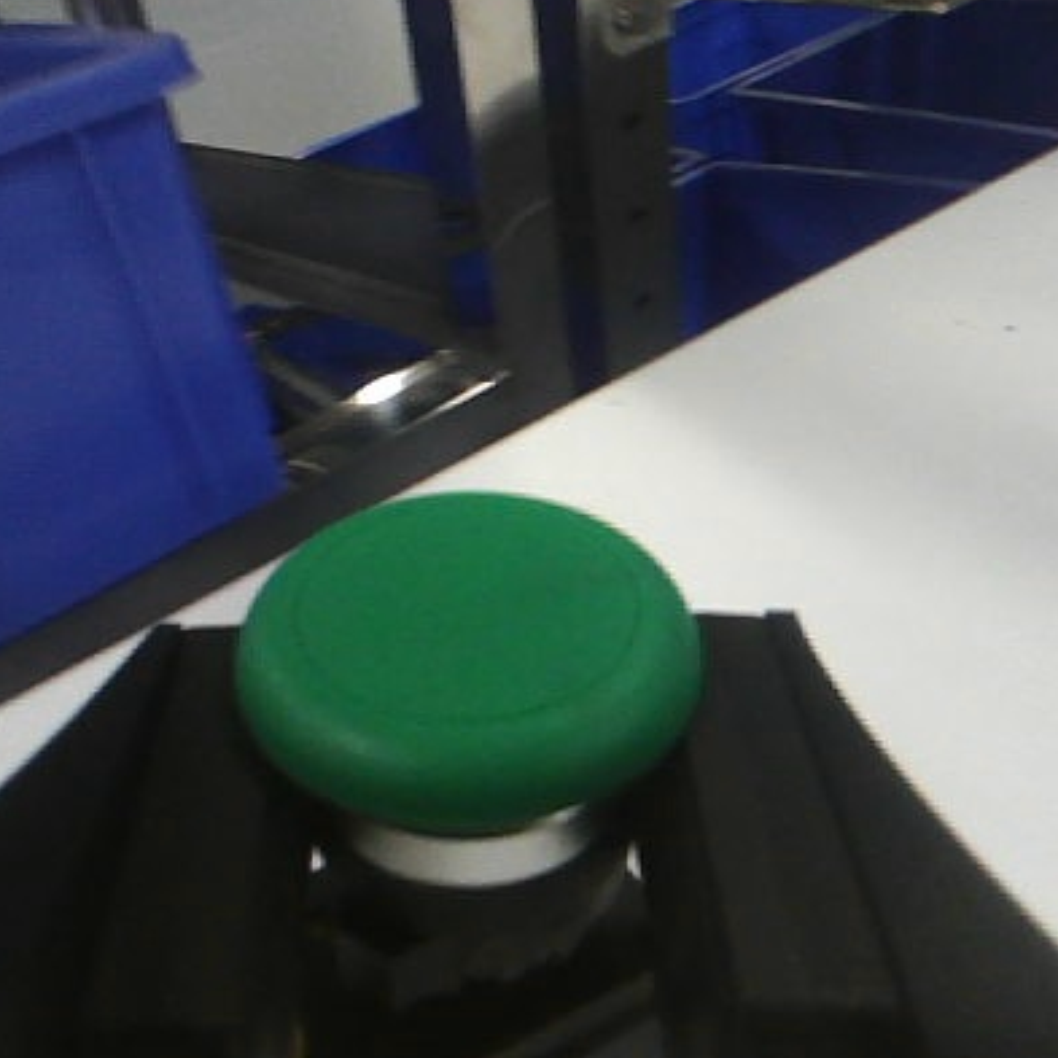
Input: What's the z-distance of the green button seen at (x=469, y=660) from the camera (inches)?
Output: 4.2
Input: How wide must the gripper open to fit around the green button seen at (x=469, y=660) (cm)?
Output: 3.8
